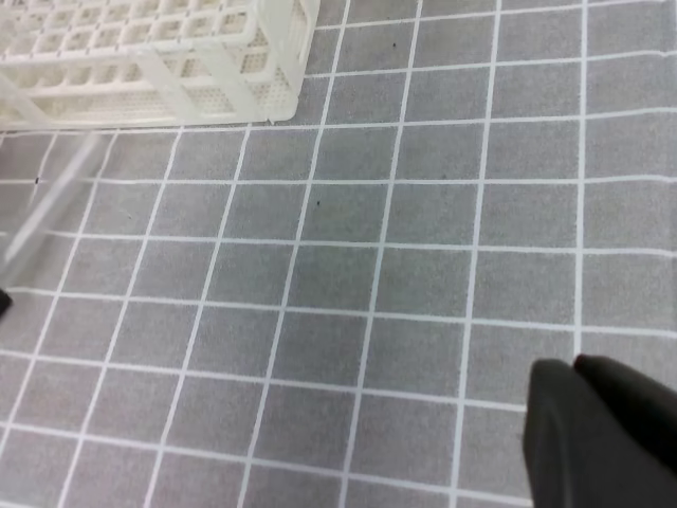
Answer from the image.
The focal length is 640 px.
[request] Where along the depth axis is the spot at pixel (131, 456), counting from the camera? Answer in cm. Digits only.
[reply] 31.9
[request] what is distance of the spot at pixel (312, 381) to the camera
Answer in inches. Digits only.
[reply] 12.2
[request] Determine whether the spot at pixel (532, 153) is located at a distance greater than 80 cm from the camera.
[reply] No.
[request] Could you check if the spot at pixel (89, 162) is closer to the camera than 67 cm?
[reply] Yes.
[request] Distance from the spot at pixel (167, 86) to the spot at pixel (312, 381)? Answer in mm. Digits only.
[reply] 188
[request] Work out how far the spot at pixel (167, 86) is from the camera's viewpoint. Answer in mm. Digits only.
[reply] 367
